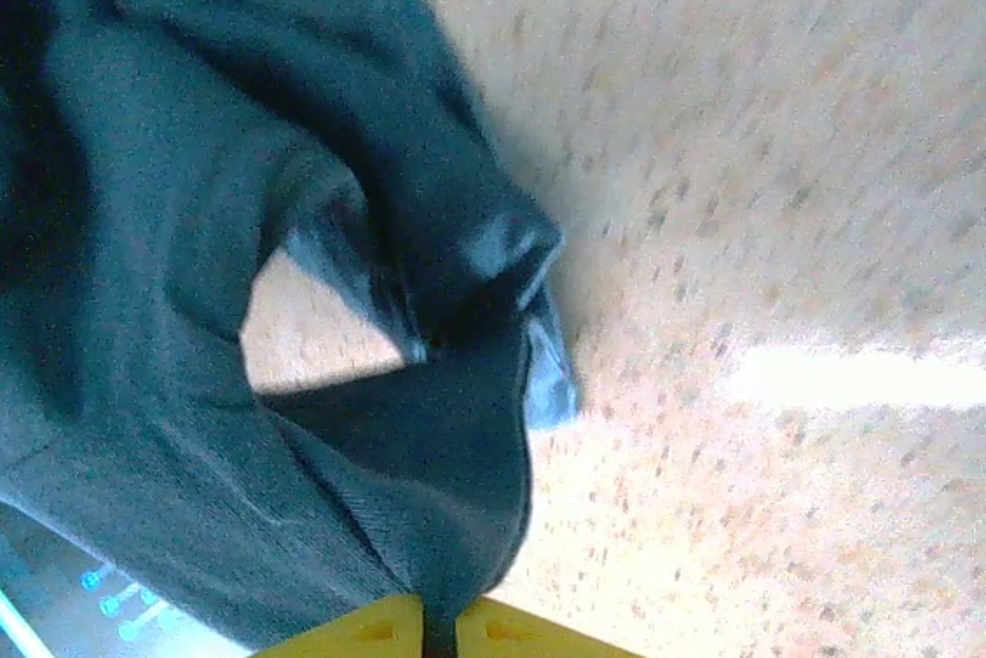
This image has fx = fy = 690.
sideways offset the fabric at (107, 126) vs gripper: left by 87 millimetres
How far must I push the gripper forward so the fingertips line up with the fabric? approximately 121 millimetres
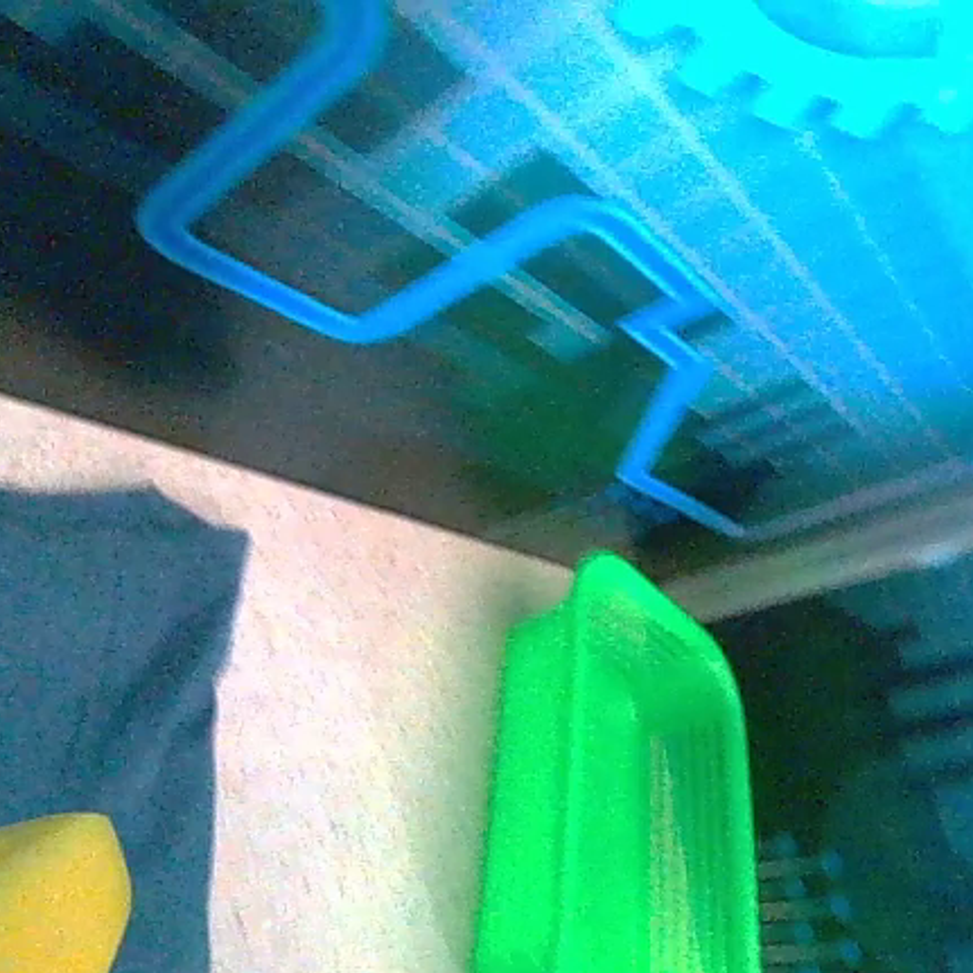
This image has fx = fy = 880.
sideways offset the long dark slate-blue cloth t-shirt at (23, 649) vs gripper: left by 244 millimetres
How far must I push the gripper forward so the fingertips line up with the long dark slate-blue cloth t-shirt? approximately 262 millimetres
